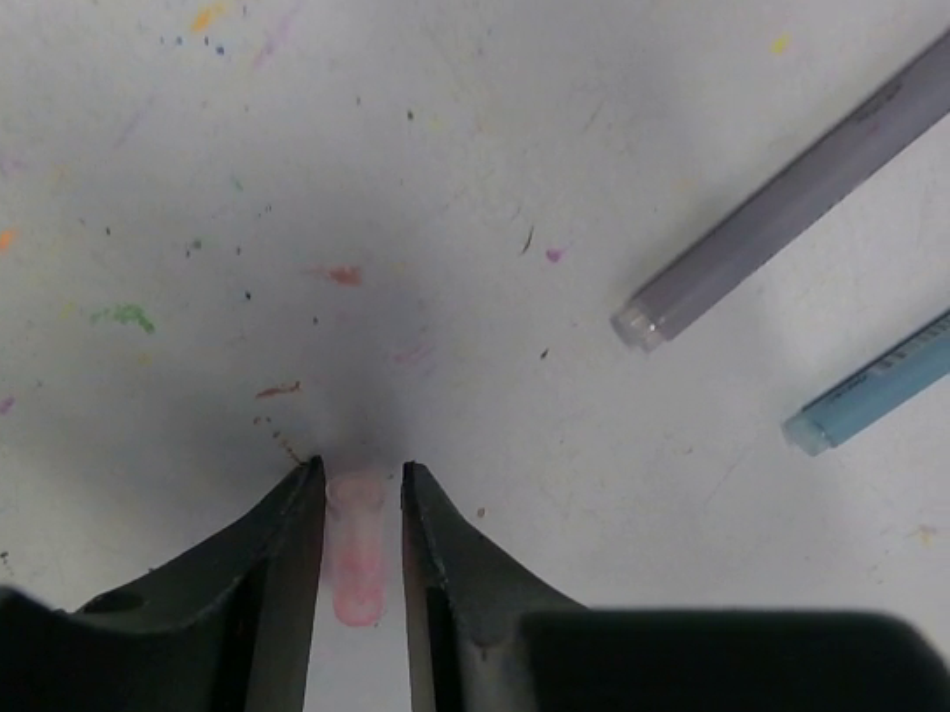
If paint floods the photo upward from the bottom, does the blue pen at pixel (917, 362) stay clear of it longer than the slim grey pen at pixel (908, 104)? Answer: no
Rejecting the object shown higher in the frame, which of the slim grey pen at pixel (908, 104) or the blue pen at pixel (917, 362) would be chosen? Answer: the blue pen
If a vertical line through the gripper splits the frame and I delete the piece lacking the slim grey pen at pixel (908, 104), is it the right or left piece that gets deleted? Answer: left
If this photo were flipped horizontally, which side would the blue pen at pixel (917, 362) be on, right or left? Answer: left
